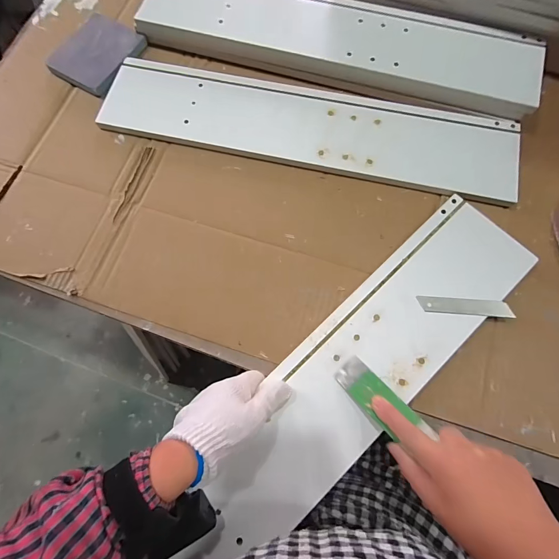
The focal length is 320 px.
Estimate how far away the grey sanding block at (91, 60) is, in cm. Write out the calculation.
Opposite edges: (123, 24), (71, 84)
Actual size ≈ 11.9 cm
Size in the image = √((123 − 71)² + (84 − 24)²) = 79 px
Depth = focal length × actual size / size in the image = 320 × 11.9 / 79 = 48.2 cm
